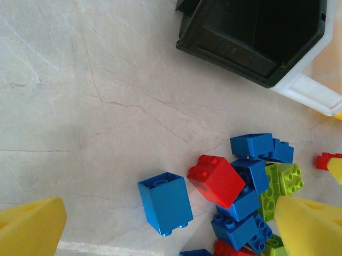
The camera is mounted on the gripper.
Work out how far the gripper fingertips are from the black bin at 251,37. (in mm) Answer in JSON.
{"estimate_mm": 242}
